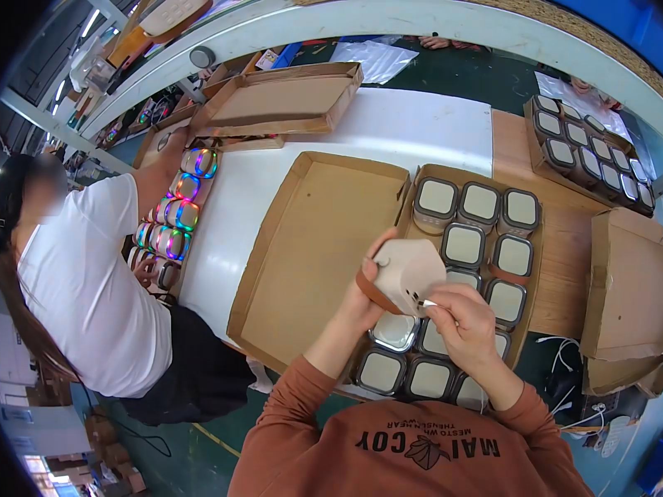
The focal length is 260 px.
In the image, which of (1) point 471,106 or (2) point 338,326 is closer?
(2) point 338,326

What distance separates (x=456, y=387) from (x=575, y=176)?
571 millimetres

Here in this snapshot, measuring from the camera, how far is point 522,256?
0.387 m

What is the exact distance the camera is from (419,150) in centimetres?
59.2

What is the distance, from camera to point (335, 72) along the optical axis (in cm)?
64.1

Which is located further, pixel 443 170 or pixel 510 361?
pixel 443 170

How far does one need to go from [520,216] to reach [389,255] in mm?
315

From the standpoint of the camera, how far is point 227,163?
76.8cm

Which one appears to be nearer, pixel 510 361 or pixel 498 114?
pixel 510 361

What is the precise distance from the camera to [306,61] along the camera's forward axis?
89.3 centimetres

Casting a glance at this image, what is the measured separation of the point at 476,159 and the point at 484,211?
0.193m

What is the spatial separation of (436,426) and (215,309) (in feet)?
2.134

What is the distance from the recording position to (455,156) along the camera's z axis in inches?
21.97

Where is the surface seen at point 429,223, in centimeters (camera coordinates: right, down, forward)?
(20.5, -5.5, 51.0)

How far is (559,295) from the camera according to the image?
0.391 meters

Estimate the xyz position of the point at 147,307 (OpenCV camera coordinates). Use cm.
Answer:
(-39.6, 11.7, 42.7)

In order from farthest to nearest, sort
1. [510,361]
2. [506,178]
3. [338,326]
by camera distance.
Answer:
[506,178]
[510,361]
[338,326]

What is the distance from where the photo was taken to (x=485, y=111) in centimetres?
55.3

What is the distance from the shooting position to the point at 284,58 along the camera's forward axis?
0.852 meters

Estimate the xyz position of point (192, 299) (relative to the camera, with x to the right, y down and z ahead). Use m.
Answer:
(-0.437, 0.151, 0.697)

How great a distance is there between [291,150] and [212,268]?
0.424 metres

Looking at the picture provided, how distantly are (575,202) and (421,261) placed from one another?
551 millimetres

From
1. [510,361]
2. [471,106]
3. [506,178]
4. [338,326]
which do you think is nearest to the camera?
[338,326]
